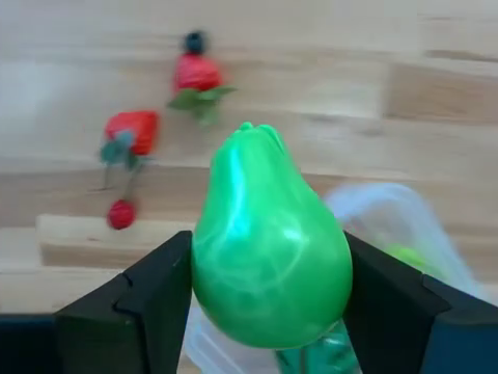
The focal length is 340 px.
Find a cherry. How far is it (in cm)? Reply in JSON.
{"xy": [120, 213], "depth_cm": 24.2}
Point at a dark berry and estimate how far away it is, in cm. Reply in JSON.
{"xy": [195, 42], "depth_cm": 21.7}
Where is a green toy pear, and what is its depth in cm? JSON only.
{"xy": [271, 249], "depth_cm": 8.2}
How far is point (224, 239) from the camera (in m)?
0.086
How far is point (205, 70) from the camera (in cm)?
20.9
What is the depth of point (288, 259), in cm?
8.1
